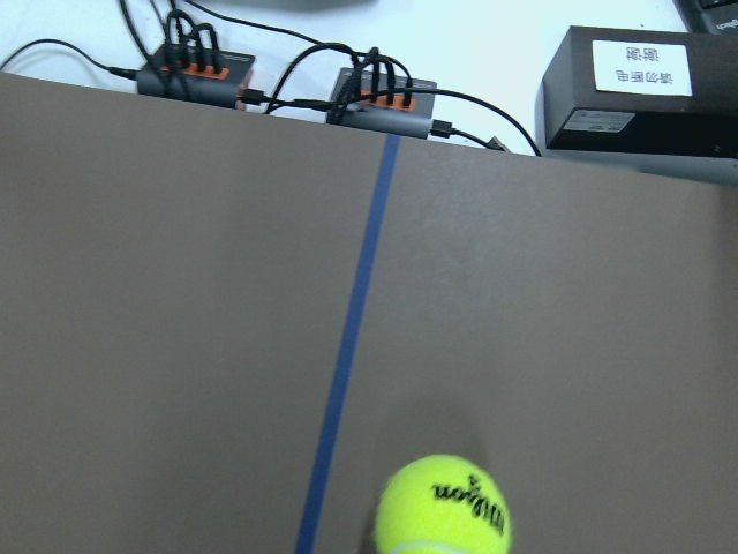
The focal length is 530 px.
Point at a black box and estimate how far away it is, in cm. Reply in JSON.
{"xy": [588, 118], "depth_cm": 45.1}
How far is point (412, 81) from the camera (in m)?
0.470
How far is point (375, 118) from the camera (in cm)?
46.4
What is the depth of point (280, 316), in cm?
35.0
